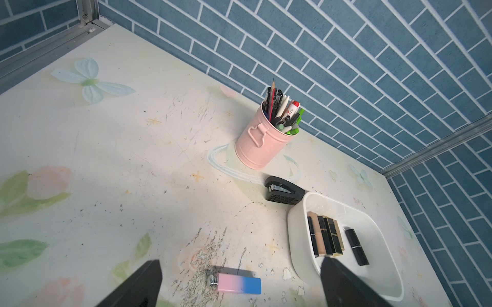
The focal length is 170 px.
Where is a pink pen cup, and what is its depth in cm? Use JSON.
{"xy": [260, 142], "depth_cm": 34.4}
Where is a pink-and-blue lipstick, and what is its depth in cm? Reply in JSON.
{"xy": [224, 283], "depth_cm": 24.0}
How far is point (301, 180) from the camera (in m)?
0.466
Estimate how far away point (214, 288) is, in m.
0.242
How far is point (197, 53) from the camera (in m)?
0.506
